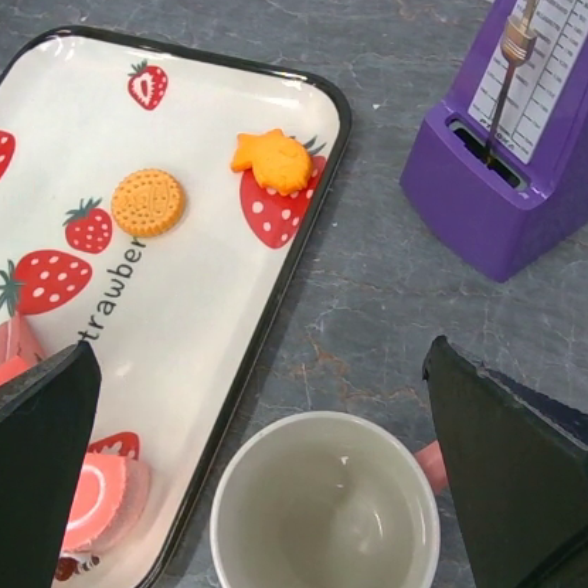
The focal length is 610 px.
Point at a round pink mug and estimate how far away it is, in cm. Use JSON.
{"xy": [326, 526], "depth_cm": 27.8}
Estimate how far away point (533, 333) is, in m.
0.340
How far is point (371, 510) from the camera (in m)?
0.271
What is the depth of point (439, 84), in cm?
42.1
